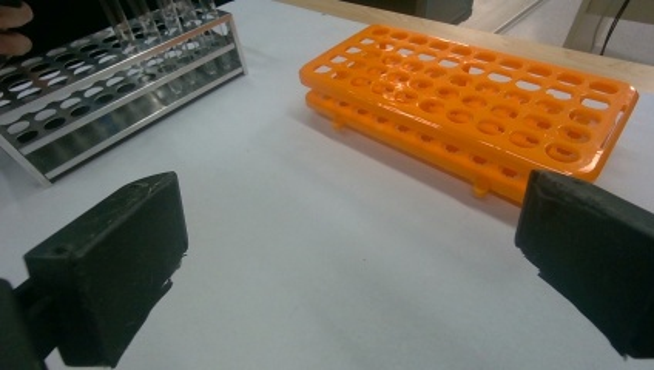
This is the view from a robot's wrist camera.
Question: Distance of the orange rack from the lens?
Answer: Close to 25.6 centimeters.

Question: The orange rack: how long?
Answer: Best guess, 23.8 centimeters.

